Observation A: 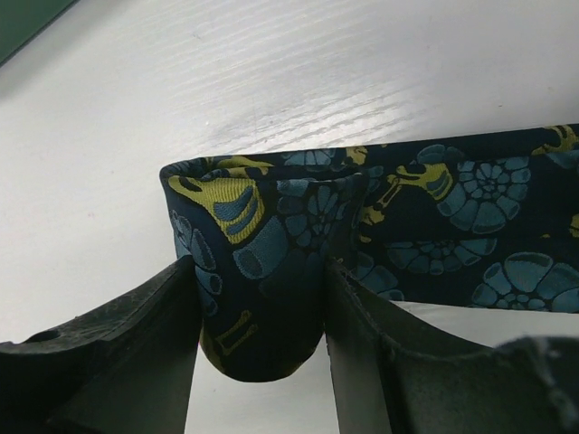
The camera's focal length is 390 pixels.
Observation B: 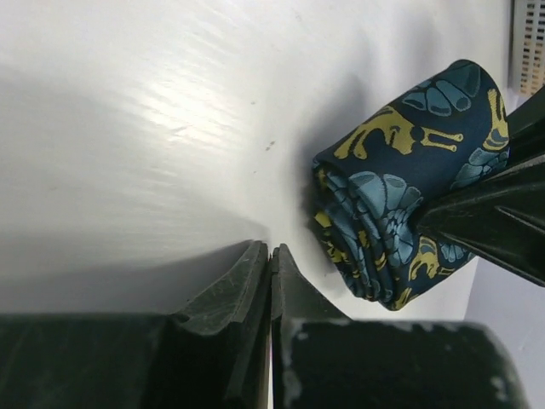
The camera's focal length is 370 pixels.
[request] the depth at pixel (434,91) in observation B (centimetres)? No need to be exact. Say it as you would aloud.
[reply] fifteen centimetres
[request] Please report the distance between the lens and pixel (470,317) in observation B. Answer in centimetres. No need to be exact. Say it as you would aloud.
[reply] sixty-eight centimetres
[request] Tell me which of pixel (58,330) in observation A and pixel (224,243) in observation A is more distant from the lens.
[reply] pixel (224,243) in observation A
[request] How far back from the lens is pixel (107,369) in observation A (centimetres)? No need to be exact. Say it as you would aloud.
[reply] six centimetres
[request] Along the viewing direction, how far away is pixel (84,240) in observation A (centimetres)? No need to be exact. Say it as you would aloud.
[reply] twenty-two centimetres
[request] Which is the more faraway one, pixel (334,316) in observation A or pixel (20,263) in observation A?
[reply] pixel (20,263) in observation A
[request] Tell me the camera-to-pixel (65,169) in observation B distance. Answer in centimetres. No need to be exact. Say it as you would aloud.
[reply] nine centimetres
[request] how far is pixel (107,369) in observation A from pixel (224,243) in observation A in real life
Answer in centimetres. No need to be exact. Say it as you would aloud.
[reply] six centimetres
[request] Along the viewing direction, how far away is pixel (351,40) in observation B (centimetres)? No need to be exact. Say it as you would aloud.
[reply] eighteen centimetres
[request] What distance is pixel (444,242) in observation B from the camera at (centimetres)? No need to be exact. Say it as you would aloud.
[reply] seventeen centimetres
